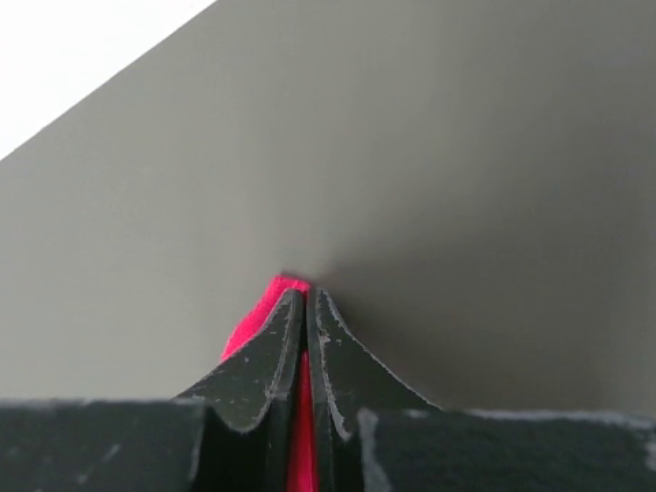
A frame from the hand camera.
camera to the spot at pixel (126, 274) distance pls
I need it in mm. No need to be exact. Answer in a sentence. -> The depth is 216mm.
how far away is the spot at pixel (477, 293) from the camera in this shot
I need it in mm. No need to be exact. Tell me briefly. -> Depth: 123mm.
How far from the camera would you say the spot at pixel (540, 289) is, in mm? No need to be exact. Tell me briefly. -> Close to 114mm.
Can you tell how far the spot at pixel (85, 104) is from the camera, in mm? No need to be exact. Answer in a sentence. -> It's roughly 233mm from the lens.
